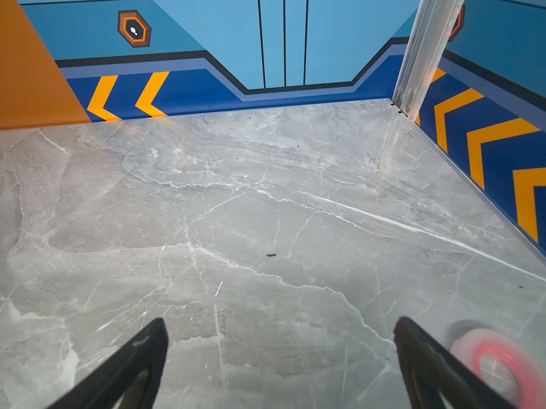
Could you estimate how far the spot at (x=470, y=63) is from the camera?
Approximately 30.5cm.
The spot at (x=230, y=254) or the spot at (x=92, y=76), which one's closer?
The spot at (x=230, y=254).
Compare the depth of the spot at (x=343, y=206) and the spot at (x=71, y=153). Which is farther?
The spot at (x=71, y=153).
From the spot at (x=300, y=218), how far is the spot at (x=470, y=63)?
Approximately 32.6cm.
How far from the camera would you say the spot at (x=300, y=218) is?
Approximately 23.5cm.
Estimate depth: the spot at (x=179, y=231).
Approximately 23.4cm.
